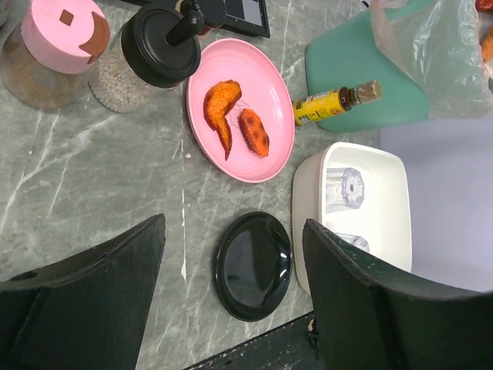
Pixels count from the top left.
Turning the picture a quarter turn counterclockwise, is the pink-lidded jar @ (50, 53) then above or below the black-lidded jar @ (152, 54)?
(A) below
(B) above
(A) below
Would it be wrong to deny that the small bottle @ (327, 104) is to the left of the black-lidded jar @ (152, 54), from the camera's perspective?
(A) no
(B) yes
(A) no
Is a leftward move in the image the correct choice for getting from the pink-lidded jar @ (50, 53) to the small bottle @ (327, 104)?
(A) no
(B) yes
(A) no
